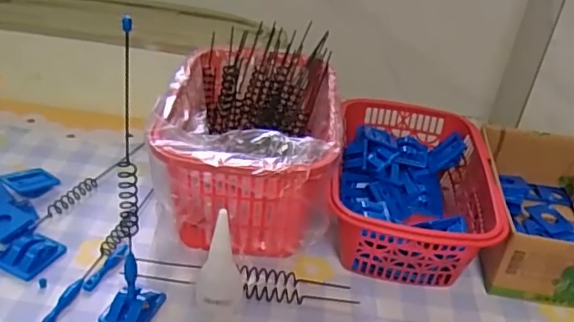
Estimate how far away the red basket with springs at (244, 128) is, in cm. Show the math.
Edges: (260, 25), (260, 256)
Real size ≈ 22.6 cm
Apparent size = 256 - 25 = 231 px
Focal length ≈ 550 px
Depth = focal length · real size / apparent size = 550 · 22.6 / 231 = 53.8 cm
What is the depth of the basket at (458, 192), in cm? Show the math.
Edges: (419, 105), (419, 285)
Real size ≈ 17.3 cm
Apparent size = 285 - 105 = 180 px
Depth = focal length · real size / apparent size = 550 · 17.3 / 180 = 52.9 cm
